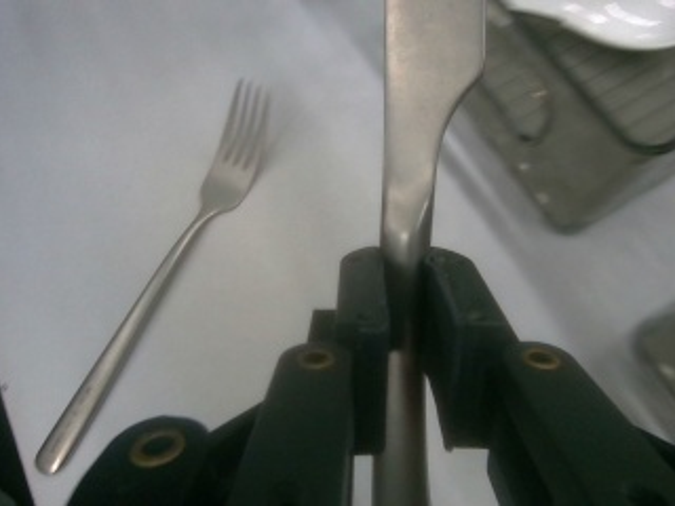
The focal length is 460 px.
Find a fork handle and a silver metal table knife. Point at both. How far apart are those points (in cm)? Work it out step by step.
Fork handle: pixel (74, 418), depth ≈ 19.8 cm
Silver metal table knife: pixel (433, 26), depth ≈ 8.7 cm
Offset across the image ≈ 18.0 cm
Depth offset = 19.8 - 8.7 = 11.1 cm
Distance = √(offset across the image² + depth offset²) = √(18.0² + 11.1²) = 21.1 cm
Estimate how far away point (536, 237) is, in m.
0.206
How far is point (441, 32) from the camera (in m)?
0.087
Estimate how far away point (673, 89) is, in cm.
22.0
